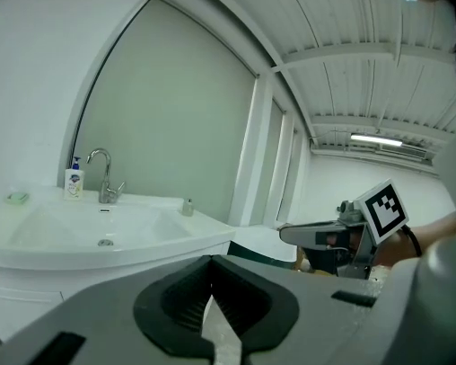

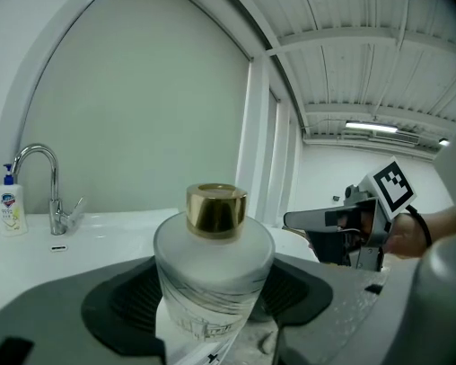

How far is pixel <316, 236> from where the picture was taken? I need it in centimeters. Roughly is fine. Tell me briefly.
Estimated at 19 cm.
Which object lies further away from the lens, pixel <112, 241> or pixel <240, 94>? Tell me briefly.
Farther: pixel <240, 94>
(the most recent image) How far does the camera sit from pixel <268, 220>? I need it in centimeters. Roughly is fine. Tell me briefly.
Approximately 234 cm.
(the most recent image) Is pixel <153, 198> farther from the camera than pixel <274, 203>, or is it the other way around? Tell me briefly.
Pixel <274, 203>.
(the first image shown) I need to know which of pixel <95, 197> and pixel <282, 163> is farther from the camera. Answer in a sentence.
Pixel <282, 163> is the more distant one.
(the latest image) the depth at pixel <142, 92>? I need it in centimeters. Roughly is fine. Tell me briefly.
Estimated at 57 cm.
